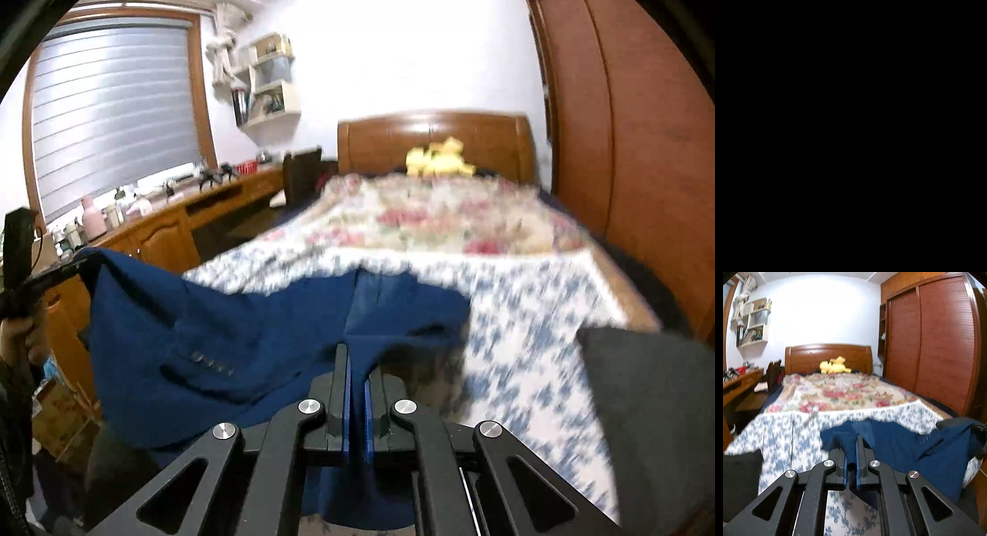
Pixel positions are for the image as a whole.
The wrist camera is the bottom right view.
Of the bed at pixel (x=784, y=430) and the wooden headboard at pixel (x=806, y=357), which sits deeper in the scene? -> The wooden headboard.
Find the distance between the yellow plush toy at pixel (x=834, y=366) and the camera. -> 1.69 m.
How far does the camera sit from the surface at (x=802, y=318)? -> 1.48 m.
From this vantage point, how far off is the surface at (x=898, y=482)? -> 0.06 m.
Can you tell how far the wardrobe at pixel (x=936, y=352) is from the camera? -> 0.90 m.
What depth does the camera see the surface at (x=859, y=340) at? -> 1.91 m.
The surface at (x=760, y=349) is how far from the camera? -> 1.42 m.
